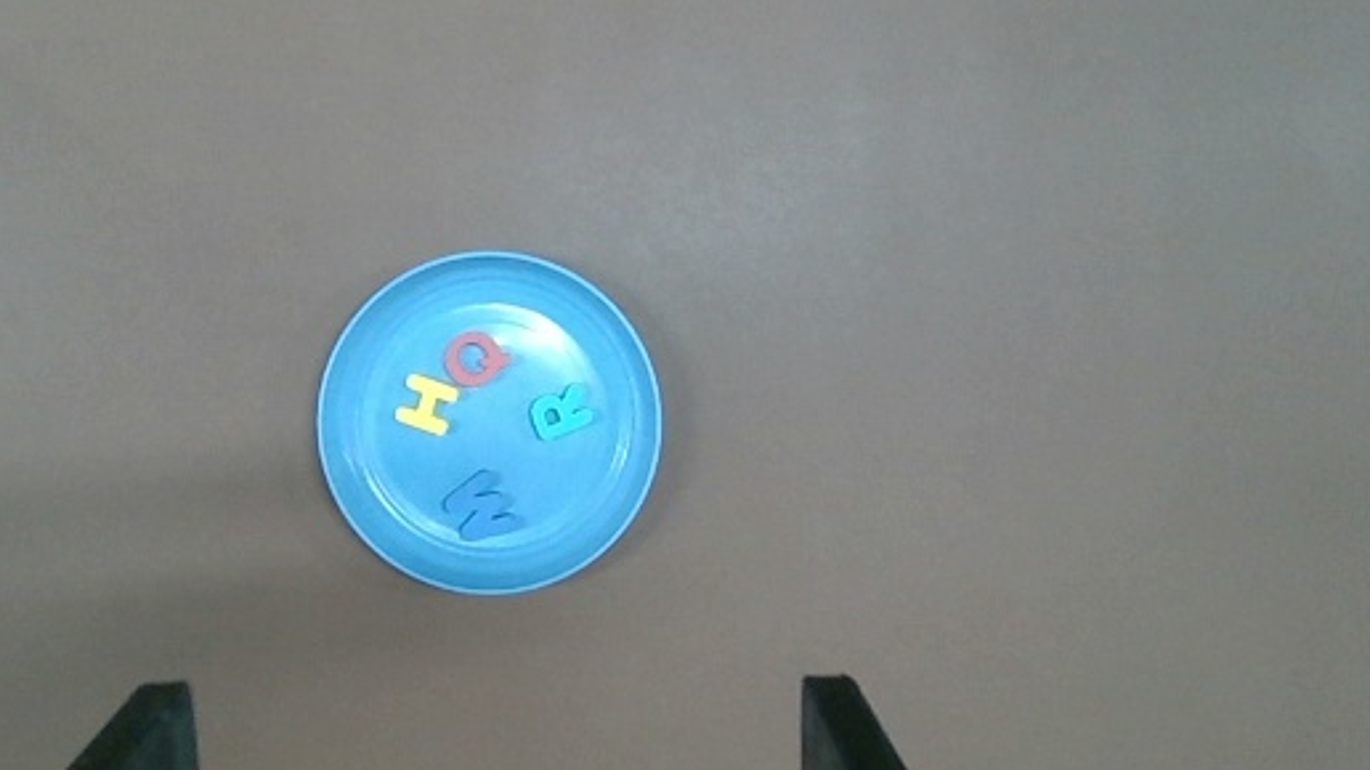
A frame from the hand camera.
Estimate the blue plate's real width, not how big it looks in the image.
approx. 20 cm
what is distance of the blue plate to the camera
approx. 61 cm
